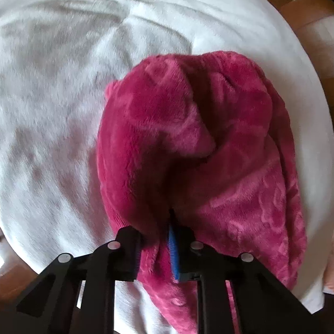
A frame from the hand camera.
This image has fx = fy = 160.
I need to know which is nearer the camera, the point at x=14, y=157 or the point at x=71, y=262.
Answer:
the point at x=71, y=262
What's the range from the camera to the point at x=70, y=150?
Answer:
0.148 meters
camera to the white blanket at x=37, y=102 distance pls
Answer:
0.133 meters
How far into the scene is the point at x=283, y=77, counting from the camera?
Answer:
0.236 meters
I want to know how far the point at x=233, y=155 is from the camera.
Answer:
0.117 meters
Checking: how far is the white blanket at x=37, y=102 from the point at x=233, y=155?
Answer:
0.204 meters
